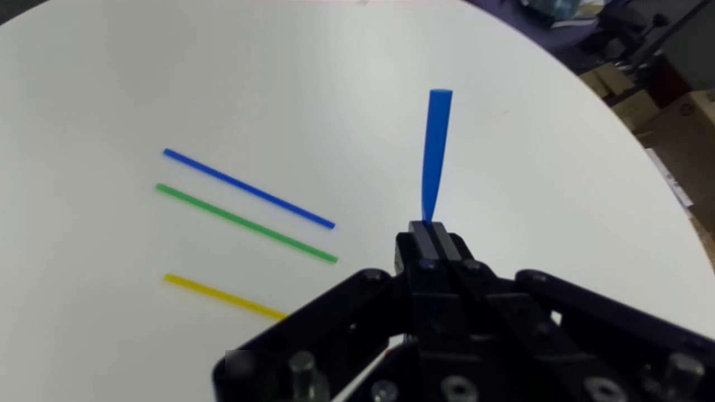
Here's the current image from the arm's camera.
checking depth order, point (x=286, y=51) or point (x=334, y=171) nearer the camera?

point (x=334, y=171)

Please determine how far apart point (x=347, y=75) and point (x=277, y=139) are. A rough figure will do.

roughly 184 mm

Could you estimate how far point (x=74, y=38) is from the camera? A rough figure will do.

roughly 560 mm

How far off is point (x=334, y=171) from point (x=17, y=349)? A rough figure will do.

roughly 404 mm

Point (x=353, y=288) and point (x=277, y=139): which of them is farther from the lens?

point (x=277, y=139)

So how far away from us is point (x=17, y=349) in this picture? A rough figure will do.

roughly 383 mm

